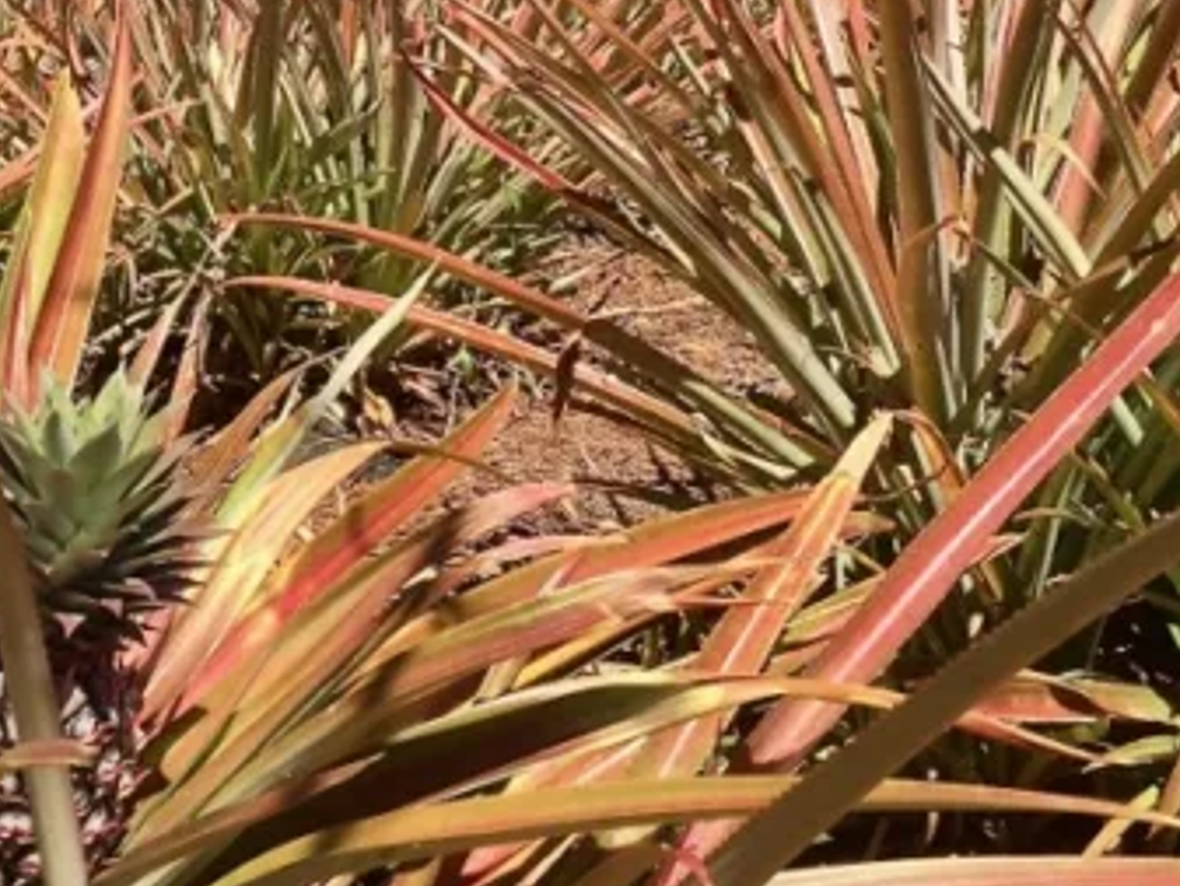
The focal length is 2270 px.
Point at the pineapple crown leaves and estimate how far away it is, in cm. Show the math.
Location: (99, 502)
Endpoints: (54, 379), (141, 625)
Size in pixels = √((141 − 54)² + (625 − 379)²) = 261 px
True size ≈ 11.0 cm
Distance from the camera = focal length × true size / size in pixels = 2270 × 11.0 / 261 = 95.7 cm
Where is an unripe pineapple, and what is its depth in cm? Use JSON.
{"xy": [89, 628], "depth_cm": 99.2}
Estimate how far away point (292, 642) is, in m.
1.157
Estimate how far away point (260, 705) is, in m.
1.138
